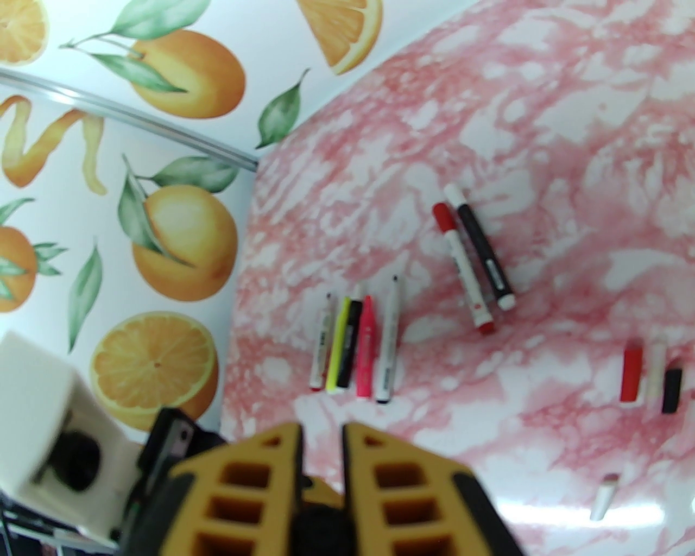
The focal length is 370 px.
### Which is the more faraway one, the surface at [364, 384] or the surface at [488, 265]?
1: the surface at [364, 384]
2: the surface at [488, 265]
1

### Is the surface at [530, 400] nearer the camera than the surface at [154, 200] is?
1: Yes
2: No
1

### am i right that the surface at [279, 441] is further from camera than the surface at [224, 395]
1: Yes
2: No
2

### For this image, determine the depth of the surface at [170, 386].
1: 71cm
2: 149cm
1

